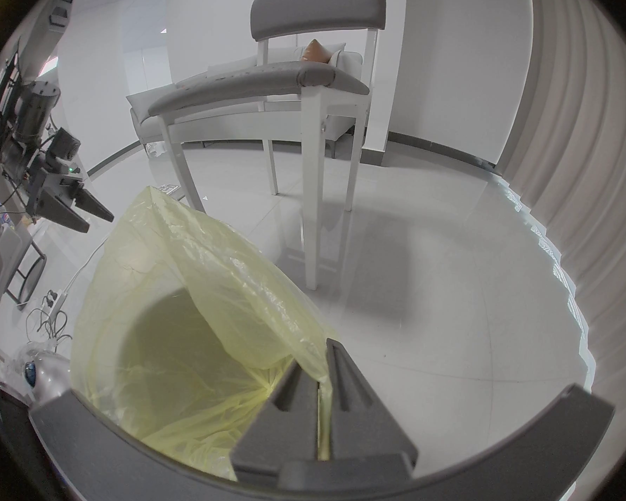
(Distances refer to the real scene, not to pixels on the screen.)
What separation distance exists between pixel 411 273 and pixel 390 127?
5.052 feet

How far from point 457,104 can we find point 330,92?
1728 mm

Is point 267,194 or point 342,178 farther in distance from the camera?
point 342,178

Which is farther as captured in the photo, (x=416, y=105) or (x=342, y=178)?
(x=416, y=105)

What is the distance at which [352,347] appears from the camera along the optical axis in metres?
0.364

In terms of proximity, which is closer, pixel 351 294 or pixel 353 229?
pixel 351 294

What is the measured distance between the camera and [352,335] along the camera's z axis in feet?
1.249

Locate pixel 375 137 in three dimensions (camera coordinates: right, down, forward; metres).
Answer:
(0.354, -0.653, 0.910)

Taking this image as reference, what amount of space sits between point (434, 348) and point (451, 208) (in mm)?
700

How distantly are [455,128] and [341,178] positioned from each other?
1296 mm

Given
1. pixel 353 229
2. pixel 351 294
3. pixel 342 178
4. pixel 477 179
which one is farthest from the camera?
pixel 477 179

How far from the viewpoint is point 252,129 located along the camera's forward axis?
222mm

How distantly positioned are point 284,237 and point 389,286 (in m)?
0.356

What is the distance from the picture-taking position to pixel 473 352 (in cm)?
32.0

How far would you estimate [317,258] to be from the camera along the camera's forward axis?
0.385 metres

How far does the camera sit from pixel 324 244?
0.571 meters

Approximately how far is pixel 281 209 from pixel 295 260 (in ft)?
0.882

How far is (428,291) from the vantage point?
0.448m

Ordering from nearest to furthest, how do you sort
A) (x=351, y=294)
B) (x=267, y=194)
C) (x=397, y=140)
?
(x=351, y=294), (x=267, y=194), (x=397, y=140)

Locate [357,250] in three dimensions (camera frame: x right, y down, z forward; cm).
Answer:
(13.7, 0.0, 55.5)

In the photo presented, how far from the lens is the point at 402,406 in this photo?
0.271 metres

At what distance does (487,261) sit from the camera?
1.674 ft

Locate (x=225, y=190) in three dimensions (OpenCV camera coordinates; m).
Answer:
(-0.435, -0.291, 0.823)
